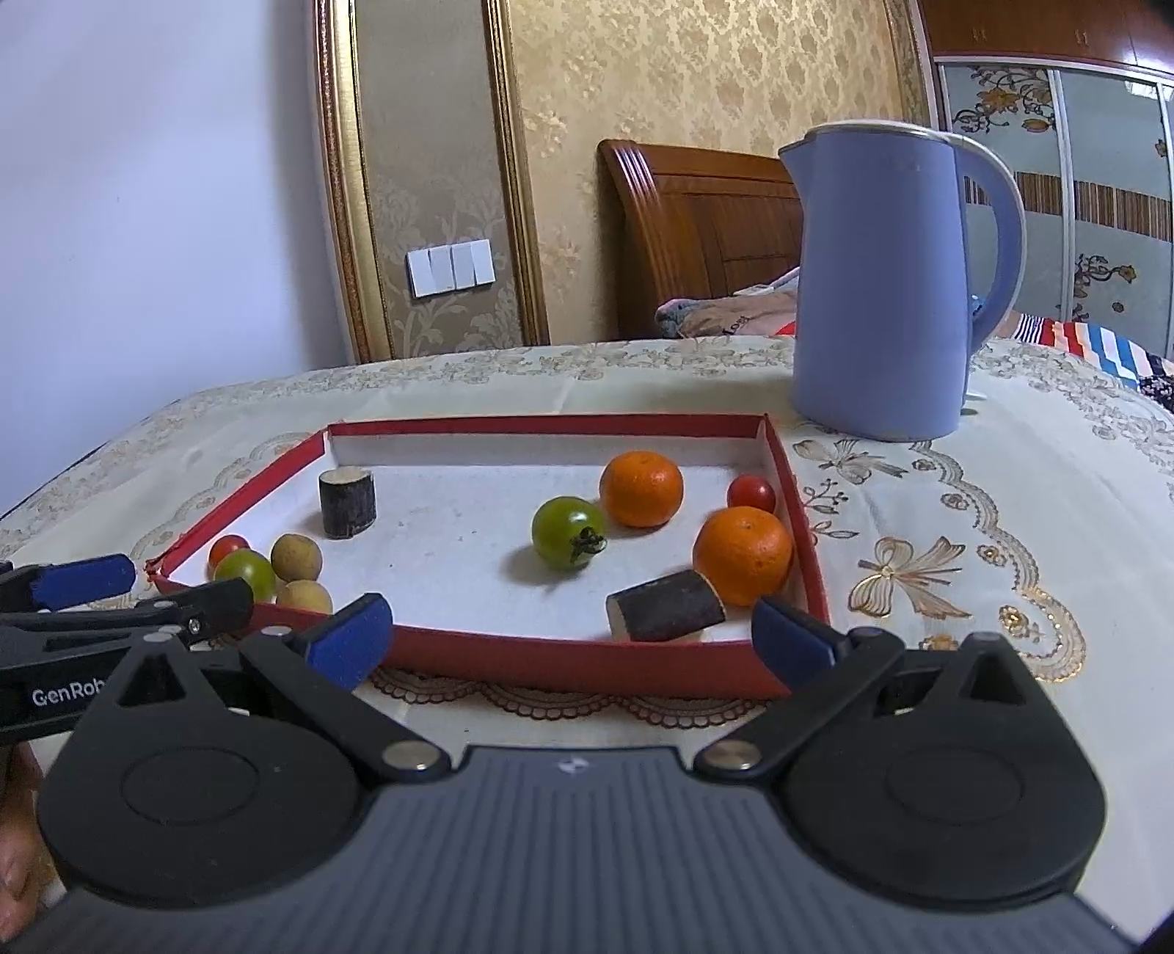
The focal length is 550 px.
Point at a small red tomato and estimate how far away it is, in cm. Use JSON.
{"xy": [750, 492], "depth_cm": 26.5}
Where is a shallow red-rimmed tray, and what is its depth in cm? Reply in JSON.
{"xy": [556, 424], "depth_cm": 35.0}
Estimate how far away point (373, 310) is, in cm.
92.5
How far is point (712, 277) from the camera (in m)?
1.272
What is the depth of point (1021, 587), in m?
0.191
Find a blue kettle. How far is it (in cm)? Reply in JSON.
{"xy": [891, 288], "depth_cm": 31.6}
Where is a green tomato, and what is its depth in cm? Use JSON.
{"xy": [568, 530], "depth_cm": 24.3}
